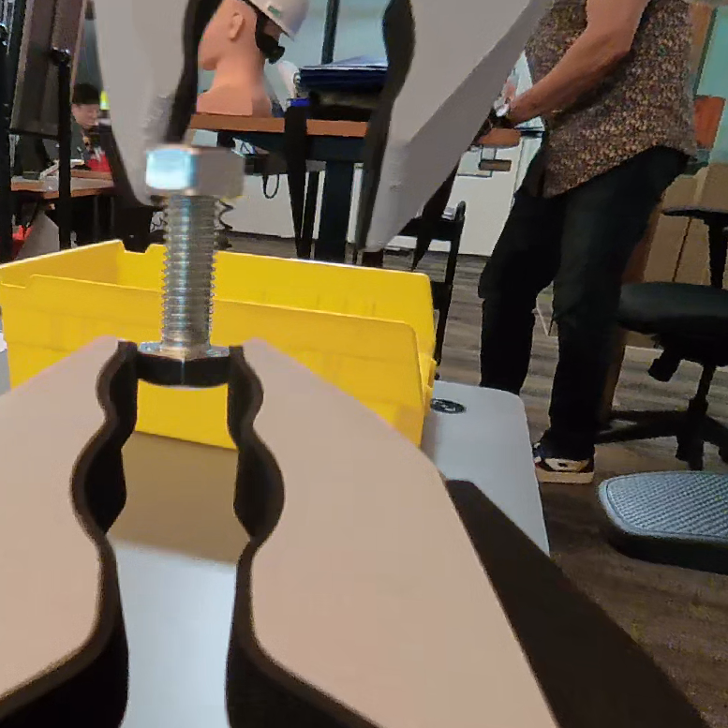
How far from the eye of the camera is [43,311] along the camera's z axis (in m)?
0.47

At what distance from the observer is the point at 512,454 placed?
562 millimetres

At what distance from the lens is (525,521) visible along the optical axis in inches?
17.99

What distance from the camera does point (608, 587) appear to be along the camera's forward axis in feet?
6.31

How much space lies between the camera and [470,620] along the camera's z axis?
0.259ft

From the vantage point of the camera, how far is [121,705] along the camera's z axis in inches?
2.99
